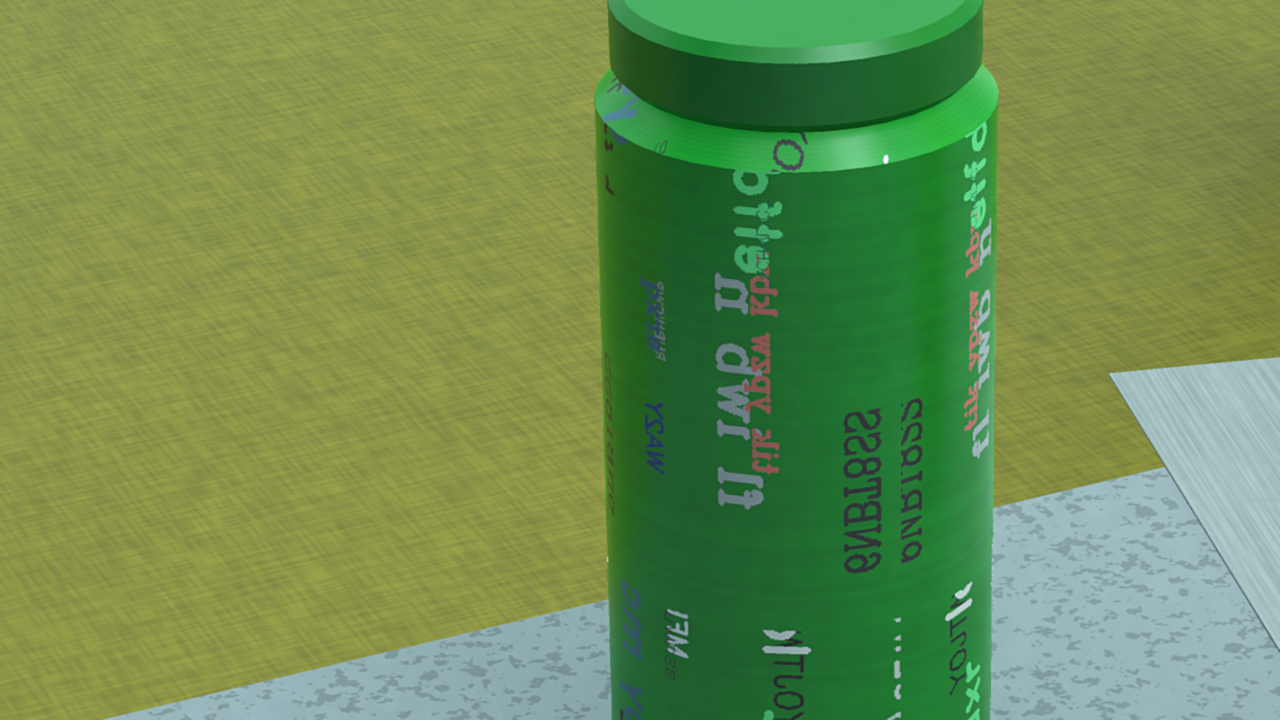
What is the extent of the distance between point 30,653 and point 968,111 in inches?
61.89

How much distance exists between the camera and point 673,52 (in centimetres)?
74.1

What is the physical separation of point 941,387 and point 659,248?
0.05 metres

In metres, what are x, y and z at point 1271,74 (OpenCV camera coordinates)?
(0.412, -0.186, 2.939)

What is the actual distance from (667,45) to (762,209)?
31mm

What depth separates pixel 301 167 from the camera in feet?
9.30

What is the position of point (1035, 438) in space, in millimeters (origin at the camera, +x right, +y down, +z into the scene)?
(216, 43, 2467)

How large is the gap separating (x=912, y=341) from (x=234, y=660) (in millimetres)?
1532

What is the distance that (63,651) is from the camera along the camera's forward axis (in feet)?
7.46

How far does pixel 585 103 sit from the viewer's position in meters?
2.92

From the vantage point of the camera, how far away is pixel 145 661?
2263 millimetres

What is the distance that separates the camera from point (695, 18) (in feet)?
2.45

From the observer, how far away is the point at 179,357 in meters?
2.58

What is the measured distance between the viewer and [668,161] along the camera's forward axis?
0.75 metres

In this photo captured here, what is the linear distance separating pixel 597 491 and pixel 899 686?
5.373 ft

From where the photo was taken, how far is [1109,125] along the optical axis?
2867 mm

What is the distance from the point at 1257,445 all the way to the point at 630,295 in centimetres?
21.4

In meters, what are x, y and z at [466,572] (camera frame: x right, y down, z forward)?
(-0.090, 0.110, 2.341)
